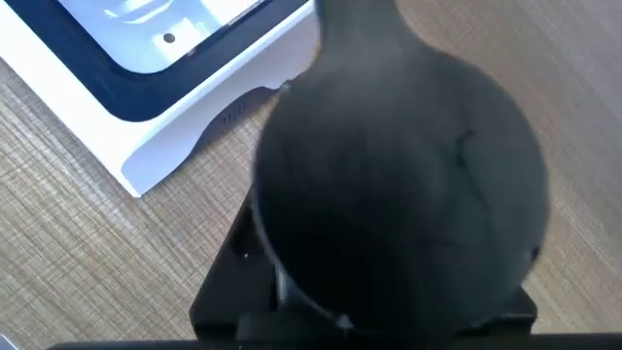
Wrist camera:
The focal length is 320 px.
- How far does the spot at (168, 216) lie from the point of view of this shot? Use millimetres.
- around 144 mm
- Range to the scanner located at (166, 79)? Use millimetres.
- around 96 mm
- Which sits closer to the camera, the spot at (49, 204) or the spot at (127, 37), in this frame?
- the spot at (127, 37)
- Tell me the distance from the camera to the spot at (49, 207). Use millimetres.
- around 132 mm
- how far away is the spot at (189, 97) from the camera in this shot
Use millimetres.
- around 97 mm
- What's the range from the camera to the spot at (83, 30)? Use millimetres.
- around 92 mm
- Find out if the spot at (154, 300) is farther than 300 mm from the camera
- no
